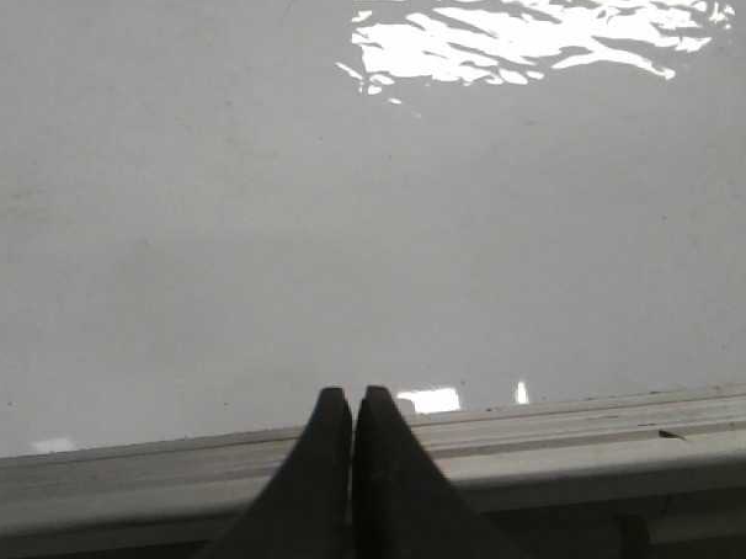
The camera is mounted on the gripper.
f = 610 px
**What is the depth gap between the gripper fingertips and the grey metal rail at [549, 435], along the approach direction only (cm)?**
3.6 cm.

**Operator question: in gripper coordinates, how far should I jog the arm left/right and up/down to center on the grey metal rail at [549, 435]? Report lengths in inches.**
2.1 in to the right, 1.1 in down.

